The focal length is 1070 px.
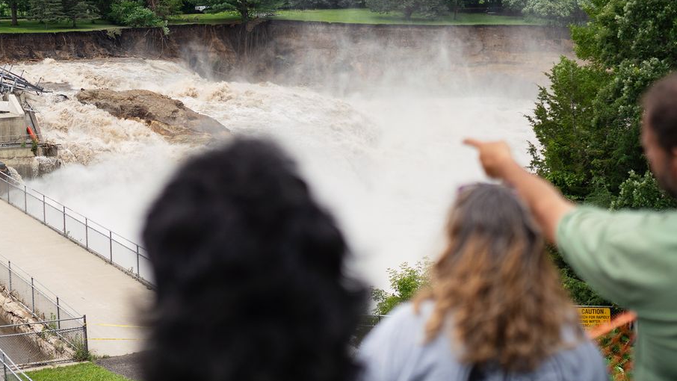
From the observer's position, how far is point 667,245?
2.72m

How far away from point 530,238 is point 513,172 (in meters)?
0.38

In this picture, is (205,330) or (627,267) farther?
(627,267)

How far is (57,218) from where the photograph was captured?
2807 cm

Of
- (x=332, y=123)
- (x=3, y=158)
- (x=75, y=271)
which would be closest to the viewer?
(x=75, y=271)

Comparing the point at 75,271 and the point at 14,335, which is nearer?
the point at 14,335

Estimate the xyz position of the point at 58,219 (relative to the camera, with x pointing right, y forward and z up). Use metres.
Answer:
(-7.49, 28.05, -0.75)

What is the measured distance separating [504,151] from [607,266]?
469 millimetres

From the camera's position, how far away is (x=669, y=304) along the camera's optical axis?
2746 mm

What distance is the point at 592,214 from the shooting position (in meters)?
2.83

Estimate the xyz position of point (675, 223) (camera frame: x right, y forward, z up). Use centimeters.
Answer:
(82, 272, -8)

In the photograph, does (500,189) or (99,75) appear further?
(99,75)

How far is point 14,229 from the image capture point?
25.9 metres

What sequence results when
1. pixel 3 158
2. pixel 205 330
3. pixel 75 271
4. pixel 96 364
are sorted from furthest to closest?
pixel 3 158, pixel 75 271, pixel 96 364, pixel 205 330

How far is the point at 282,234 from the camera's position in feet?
5.43

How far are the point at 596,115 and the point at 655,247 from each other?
26.6 m

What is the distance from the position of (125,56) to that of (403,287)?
6102 cm

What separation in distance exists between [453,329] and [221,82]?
226ft

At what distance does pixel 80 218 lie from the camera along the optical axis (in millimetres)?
32017

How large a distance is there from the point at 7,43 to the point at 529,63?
1487 inches

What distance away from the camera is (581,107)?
104 feet

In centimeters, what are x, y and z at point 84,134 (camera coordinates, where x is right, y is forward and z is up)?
(-1099, 4558, 243)

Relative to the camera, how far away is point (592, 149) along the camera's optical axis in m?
29.7
